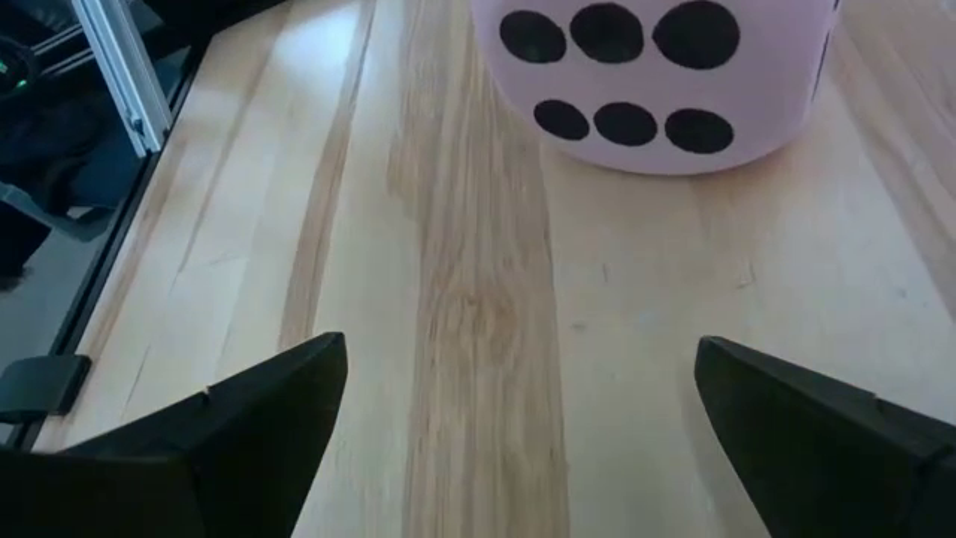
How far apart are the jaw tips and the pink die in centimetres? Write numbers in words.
seven centimetres
